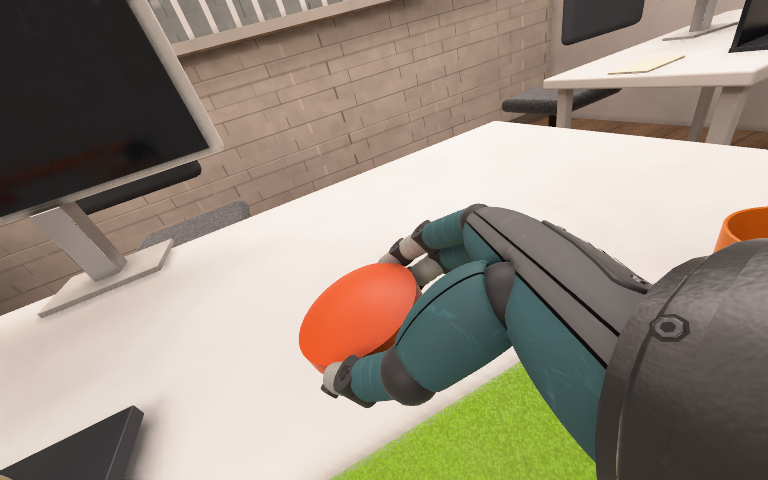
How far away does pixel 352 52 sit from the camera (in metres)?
2.27

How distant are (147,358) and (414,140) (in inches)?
105.54

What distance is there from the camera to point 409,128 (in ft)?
8.86

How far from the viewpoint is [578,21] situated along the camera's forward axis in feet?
5.03

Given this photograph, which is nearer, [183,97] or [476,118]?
[183,97]

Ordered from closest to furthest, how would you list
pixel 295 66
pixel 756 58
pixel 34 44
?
pixel 34 44, pixel 756 58, pixel 295 66

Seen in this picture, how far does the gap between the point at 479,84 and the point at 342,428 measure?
316.3 cm

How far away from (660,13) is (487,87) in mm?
1235

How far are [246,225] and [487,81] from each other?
2891 mm

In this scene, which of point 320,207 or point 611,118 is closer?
point 320,207

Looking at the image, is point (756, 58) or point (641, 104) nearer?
point (756, 58)

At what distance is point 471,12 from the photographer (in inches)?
98.18

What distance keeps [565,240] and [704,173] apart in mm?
553

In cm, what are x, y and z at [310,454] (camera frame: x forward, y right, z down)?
(24.4, -6.1, 17.7)

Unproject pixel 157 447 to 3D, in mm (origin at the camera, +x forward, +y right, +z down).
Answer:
(284, -218, 199)

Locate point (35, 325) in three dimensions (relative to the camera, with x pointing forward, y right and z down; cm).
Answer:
(55.2, -65.1, 16.0)

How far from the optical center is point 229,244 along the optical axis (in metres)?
0.64

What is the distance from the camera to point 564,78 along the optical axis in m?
1.29

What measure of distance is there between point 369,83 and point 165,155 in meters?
2.16

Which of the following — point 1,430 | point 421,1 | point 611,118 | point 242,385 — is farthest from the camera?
point 611,118

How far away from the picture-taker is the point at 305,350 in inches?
5.59

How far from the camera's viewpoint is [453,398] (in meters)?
0.25

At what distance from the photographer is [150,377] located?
364mm
